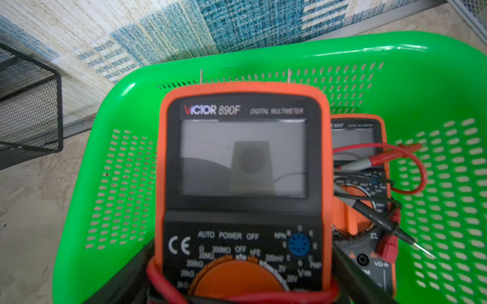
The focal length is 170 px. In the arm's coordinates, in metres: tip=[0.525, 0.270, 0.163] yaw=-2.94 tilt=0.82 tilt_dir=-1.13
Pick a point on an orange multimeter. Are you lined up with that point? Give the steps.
Orange multimeter: at (212, 230)
Where the gripper would land if it went straight down: (241, 248)
Error right in the picture ≈ -0.003 m
Error up in the picture ≈ 0.012 m
Picture right, in the arm's axes = (cos(yaw), sin(yaw)) = (cos(-2.94), sin(-2.94)) = (-0.980, -0.200)
Picture up, in the arm's axes = (-sin(yaw), cos(yaw)) = (0.200, -0.980)
Move = error right · picture right + error up · picture up = -0.003 · (-0.980, -0.200) + 0.012 · (0.200, -0.980) = (0.005, -0.011) m
Target = tip + move = (0.525, 0.270) + (0.005, -0.011) = (0.530, 0.259) m
Length of the move = √(0.005² + (-0.011)²) = 0.012 m
Lined up (within 0.02 m)? 0.012 < 0.02, so yes
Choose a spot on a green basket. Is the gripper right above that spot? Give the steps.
Green basket: at (413, 78)
Where the gripper would land if it went straight down: (241, 248)
Error right in the picture ≈ 0.142 m
Error up in the picture ≈ 0.124 m
Picture right, in the arm's axes = (cos(yaw), sin(yaw)) = (cos(-2.94), sin(-2.94)) = (-0.980, -0.200)
Picture up, in the arm's axes = (-sin(yaw), cos(yaw)) = (0.200, -0.980)
Move = error right · picture right + error up · picture up = 0.142 · (-0.980, -0.200) + 0.124 · (0.200, -0.980) = (-0.114, -0.150) m
Target = tip + move = (0.525, 0.270) + (-0.114, -0.150) = (0.411, 0.120) m
Length of the move = √((-0.114)² + (-0.150)²) = 0.188 m
Lined up (within 0.02 m)? 0.188 ≥ 0.02, so no
